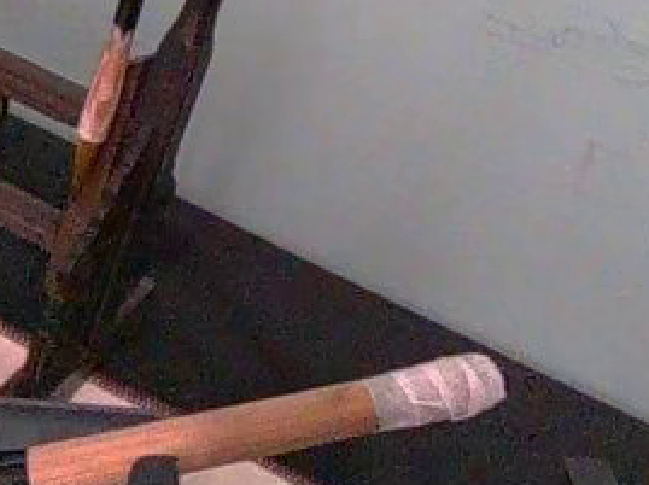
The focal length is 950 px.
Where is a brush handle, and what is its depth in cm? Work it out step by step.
Location: (447, 389)
Opposite edges: (27, 475), (500, 378)
Apparent size = √((500 − 27)² + (475 − 378)²) = 483 px
Actual size ≈ 11.3 cm
Distance = focal length × actual size / apparent size = 950 × 11.3 / 483 = 22.2 cm
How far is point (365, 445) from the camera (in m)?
0.370
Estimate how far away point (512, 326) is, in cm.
46.8
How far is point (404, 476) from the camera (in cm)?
36.2
